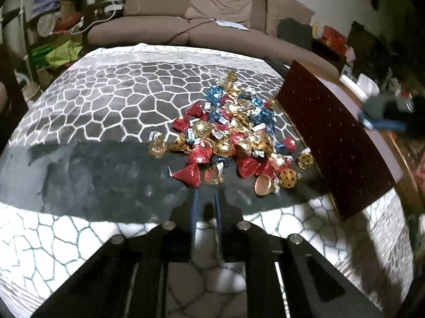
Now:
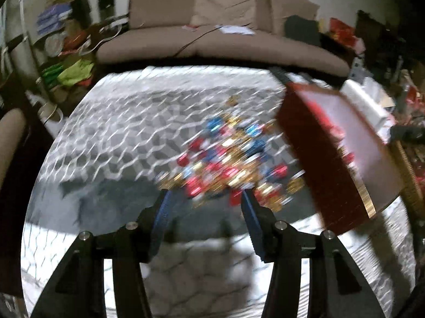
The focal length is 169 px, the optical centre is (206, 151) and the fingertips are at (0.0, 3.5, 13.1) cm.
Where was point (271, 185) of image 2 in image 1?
[281, 157]
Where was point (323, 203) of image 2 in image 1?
[335, 181]
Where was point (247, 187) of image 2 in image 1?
[258, 155]
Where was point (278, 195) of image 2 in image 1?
[291, 168]
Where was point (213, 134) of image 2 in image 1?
[214, 101]
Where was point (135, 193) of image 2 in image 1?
[117, 159]
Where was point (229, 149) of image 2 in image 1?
[234, 114]
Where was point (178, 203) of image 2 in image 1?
[173, 170]
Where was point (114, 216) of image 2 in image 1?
[86, 186]
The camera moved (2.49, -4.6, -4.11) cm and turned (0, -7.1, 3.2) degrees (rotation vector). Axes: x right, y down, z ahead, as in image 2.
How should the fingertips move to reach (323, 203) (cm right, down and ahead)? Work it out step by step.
In image 1: (335, 181)
Lens distortion: too large to triangulate
Estimated depth ≈ 18.6 cm
Right of the camera ≈ 16.2 cm
Down from the camera ≈ 7.4 cm
From the fingertips = (right, down, depth) − fingertips = (16.2, 7.4, 18.6) − (0.0, 3.5, 13.1) = (16.2, 3.9, 5.5) cm
Would the fingertips close on that exact spot? no
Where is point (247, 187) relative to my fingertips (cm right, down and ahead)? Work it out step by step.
In image 1: (258, 155)
Lens distortion: small
Without the rotation = (258, 155) rotated by (0, 7.1, -3.2) degrees = (282, 152)
Parallax in x = 282 − 247 = 35 px
Pixels from centre = 282 − 206 = 76 px
Depth = (focal length × move right − pixels from centre × move ahead) / parallax = (169 × 2.49 − 76 × (-4.11)) / 35 = (420.81 − (-312.36)) / 35 = 733.17 / 35 = 20.9 cm
Right of the camera ≈ 5.2 cm
Down from the camera ≈ 4.7 cm
From the fingertips = (right, down, depth) − fingertips = (5.2, 4.7, 20.9) − (0.0, 3.5, 13.1) = (5.2, 1.2, 7.8) cm
Would the fingertips close on that exact spot? no
